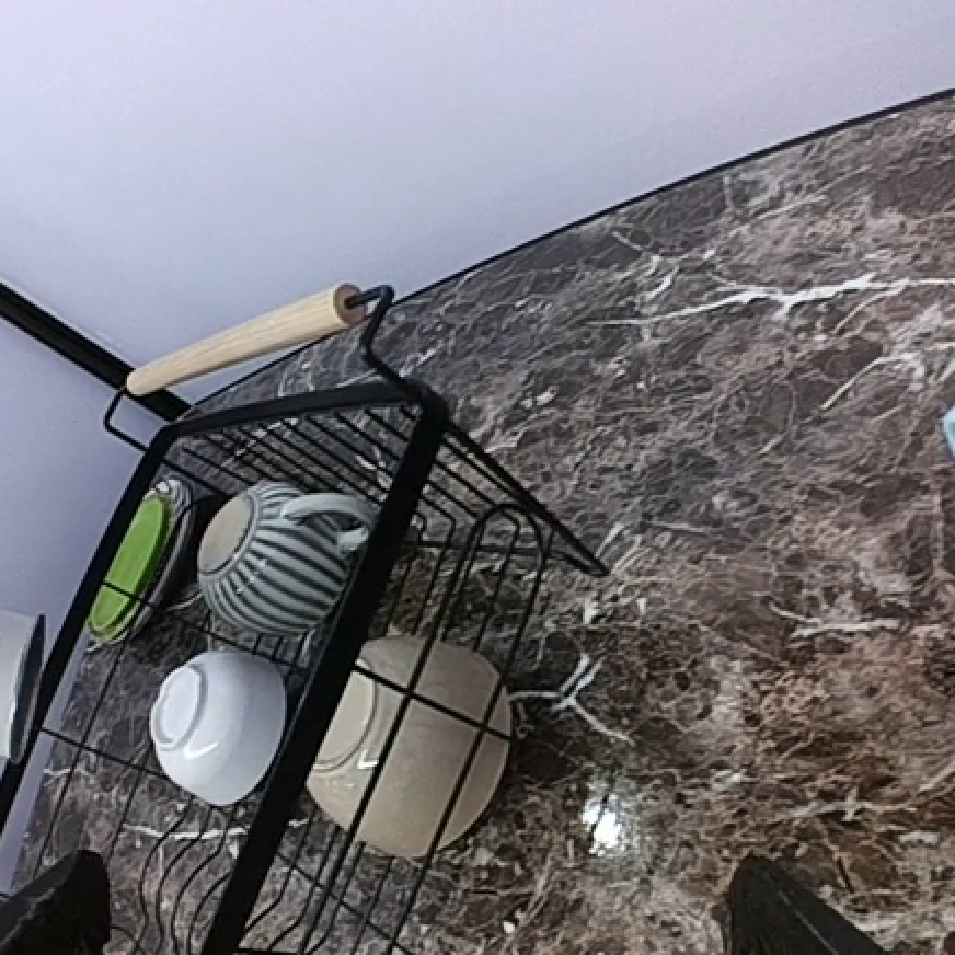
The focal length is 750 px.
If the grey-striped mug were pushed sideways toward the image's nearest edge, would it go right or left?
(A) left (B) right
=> A
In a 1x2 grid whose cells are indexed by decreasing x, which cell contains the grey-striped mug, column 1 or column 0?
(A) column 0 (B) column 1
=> B
